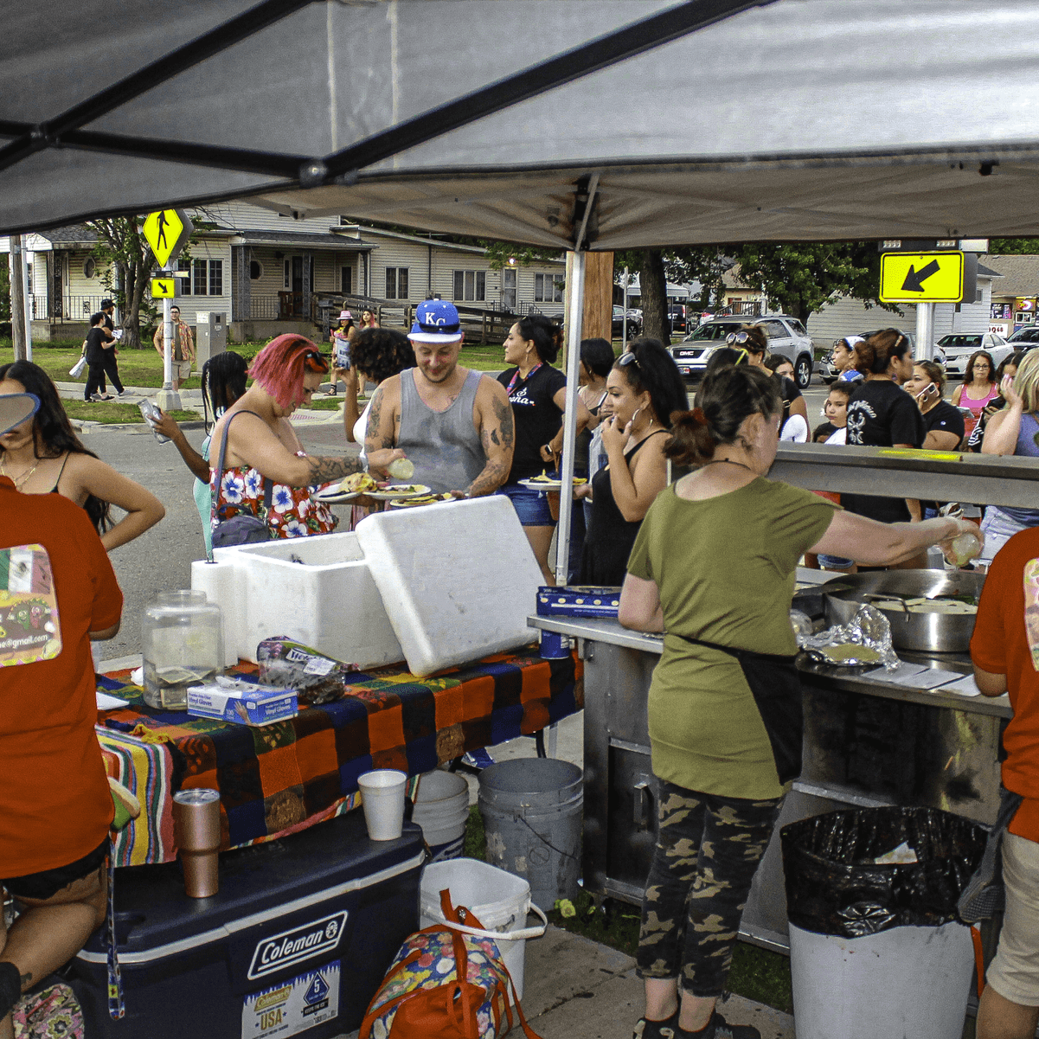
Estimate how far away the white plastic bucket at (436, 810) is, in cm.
415.6
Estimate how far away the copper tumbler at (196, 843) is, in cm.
308.8
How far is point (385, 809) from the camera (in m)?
3.480
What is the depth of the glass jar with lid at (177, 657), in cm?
369.9
